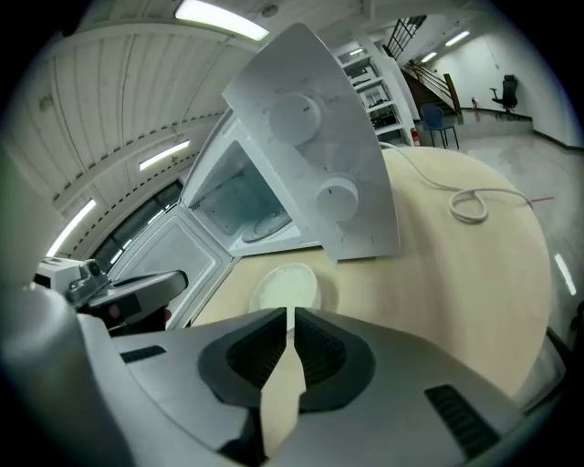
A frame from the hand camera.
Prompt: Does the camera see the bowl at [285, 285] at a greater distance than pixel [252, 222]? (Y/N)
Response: N.

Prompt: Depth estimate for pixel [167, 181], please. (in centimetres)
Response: It's 319.9 centimetres away.

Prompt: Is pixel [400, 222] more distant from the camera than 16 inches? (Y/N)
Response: N.

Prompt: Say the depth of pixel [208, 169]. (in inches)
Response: 7.9 inches, roughly.

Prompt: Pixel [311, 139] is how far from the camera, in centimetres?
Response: That's 9.4 centimetres.

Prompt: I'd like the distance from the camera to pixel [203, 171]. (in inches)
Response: Somewhere near 8.2 inches.

